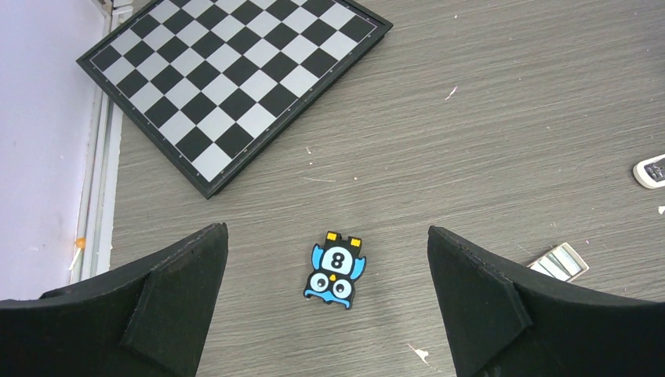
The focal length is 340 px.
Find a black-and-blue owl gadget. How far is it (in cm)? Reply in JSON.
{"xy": [338, 263], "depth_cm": 33.2}
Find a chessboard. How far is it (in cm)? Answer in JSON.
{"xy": [213, 68], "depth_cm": 43.4}
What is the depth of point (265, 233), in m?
0.371
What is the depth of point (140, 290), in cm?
8.2
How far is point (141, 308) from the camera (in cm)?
8.2
